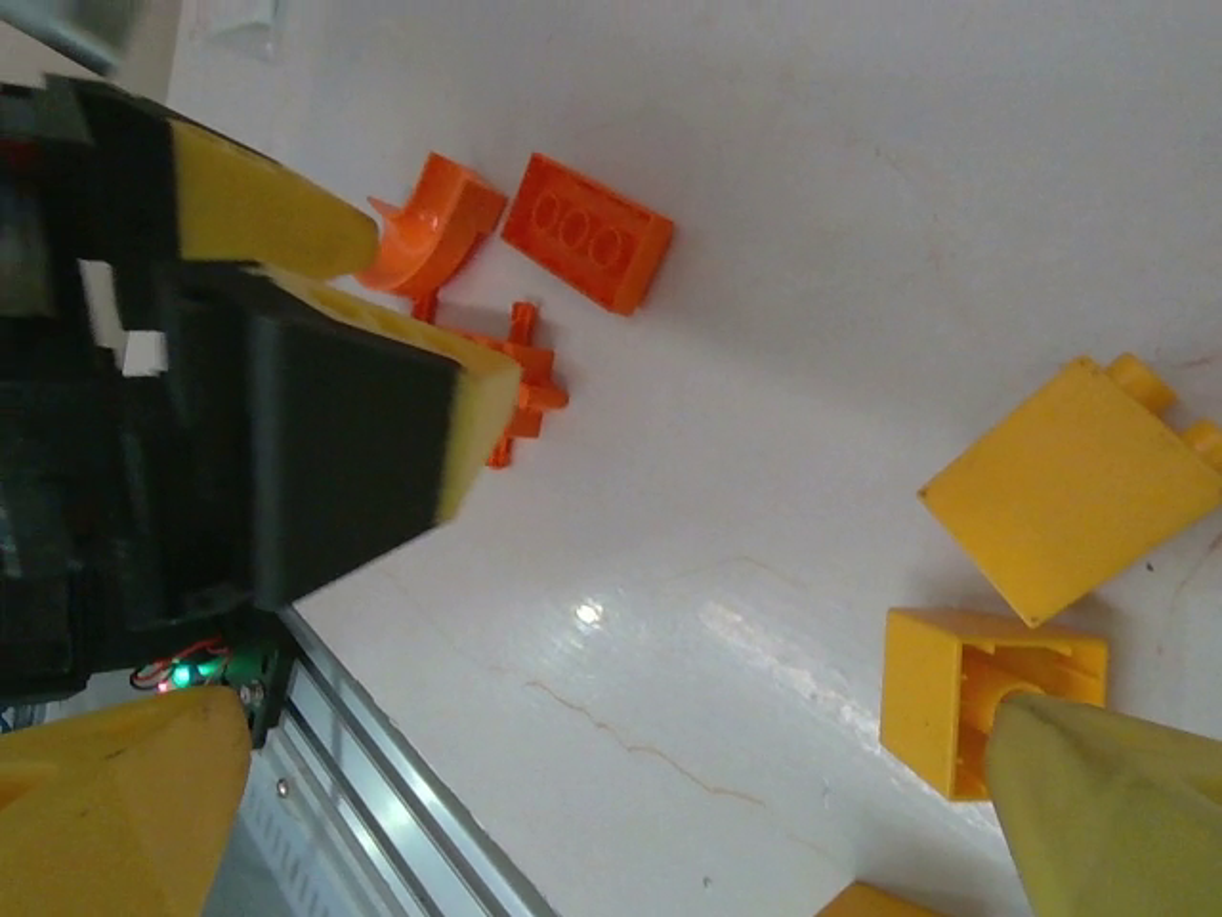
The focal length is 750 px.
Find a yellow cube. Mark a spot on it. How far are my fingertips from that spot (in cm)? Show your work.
Where the fingertips would meet: pixel (618, 726), depth: about 9.4 cm
Yellow cube: pixel (1079, 482), depth: about 12.8 cm
Forward = object depth - fingertip depth = 12.8 - 9.4 = 3.4 cm
Right of the fingertips: about 8.0 cm
Down from the fingertips: about -3.0 cm
Distance = sqrt(forward^2 + right^2 + down^2) = sqrt(3.4^2 + 8.0^2 + (-3.0)^2) = 9.2 cm
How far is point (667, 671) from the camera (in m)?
0.224
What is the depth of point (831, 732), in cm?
18.9
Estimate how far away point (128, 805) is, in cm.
7.3
